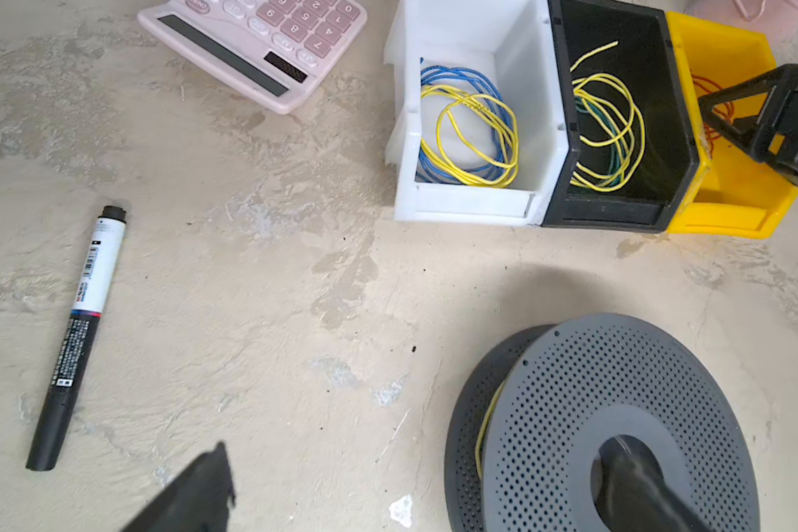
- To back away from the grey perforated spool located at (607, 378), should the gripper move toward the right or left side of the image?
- Left.
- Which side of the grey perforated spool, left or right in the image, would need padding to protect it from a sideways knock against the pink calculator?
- Left.
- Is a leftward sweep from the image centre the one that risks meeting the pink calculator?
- Yes.
